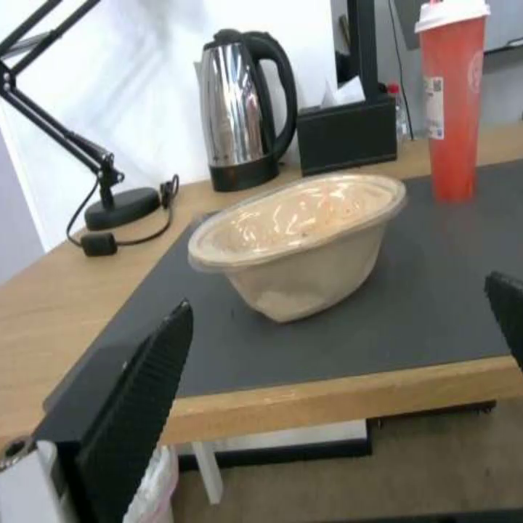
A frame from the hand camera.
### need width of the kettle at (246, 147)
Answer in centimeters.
19.6cm

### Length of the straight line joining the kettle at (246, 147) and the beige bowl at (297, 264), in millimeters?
509mm

